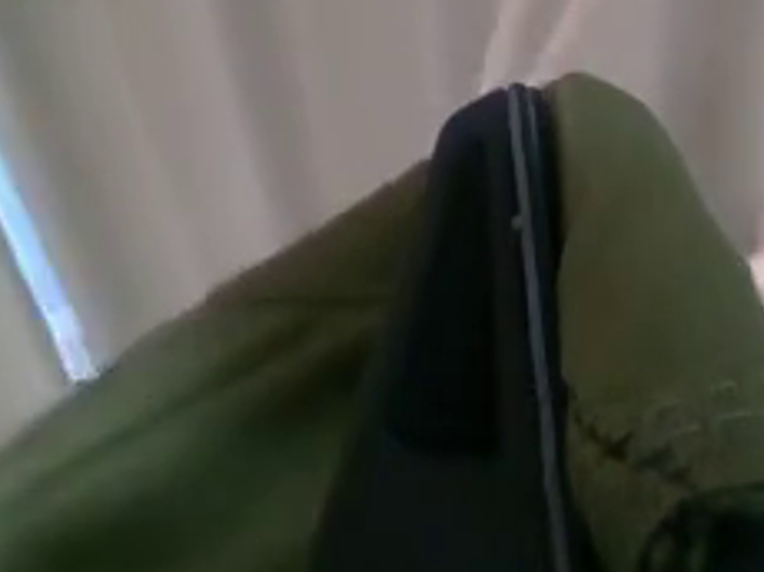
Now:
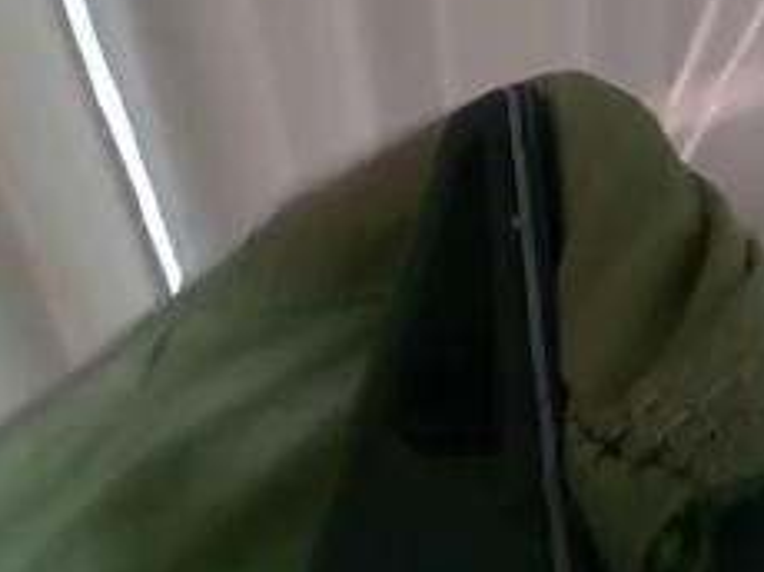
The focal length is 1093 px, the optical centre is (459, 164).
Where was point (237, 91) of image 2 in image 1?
[102, 127]
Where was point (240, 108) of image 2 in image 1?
[107, 144]
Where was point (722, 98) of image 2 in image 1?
hidden
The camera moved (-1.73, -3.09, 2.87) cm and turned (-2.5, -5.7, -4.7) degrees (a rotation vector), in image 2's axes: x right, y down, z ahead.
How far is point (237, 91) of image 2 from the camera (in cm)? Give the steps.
In image 1: (102, 127)
Lens distortion: small
Corrected for the turn = (102, 127) rotated by (2.5, 5.7, 4.7) degrees = (224, 57)
Disparity in y = 57 - 91 = -34 px
Pixels from centre = 57 - 164 = -107 px
Depth = (focal length * move down - pixels from centre * move ahead) / disparity = (1093 * (-3.09) - (-107) * 2.87) / (-34) = (-3377.37 - (-307.09)) / (-34) = -3070.28 / (-34) = 90.3 cm
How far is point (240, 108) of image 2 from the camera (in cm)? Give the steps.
In image 1: (107, 144)
Lens distortion: small
Corrected for the turn = (107, 144) rotated by (2.5, 5.7, 4.7) degrees = (228, 74)
Disparity in y = 74 - 108 = -34 px
Pixels from centre = 74 - 164 = -90 px
Depth = (focal length * move down - pixels from centre * move ahead) / disparity = (1093 * (-3.09) - (-90) * 2.87) / (-34) = (-3377.37 - (-258.3)) / (-34) = -3119.07 / (-34) = 91.7 cm
